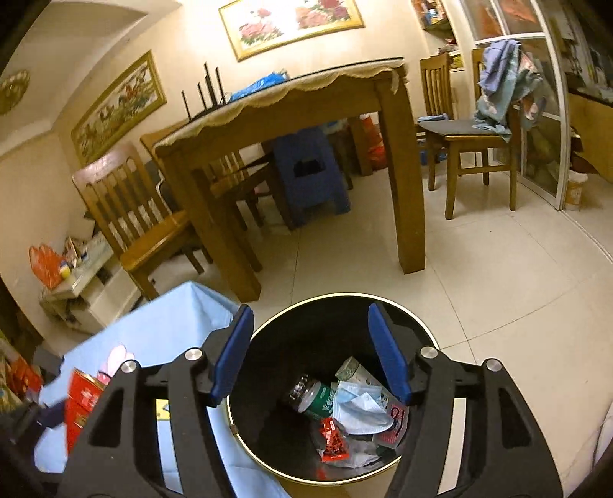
### Does the blue stool fall at a range of less than 900 mm from the camera?
nope

### Point to any bin, then give the depth in millimeters.
(268,383), 289 mm

### Can you see a tiled floor?
yep

### At which pixel can you see the wooden dining table, and how far away, in millimeters?
(291,107), 555 mm

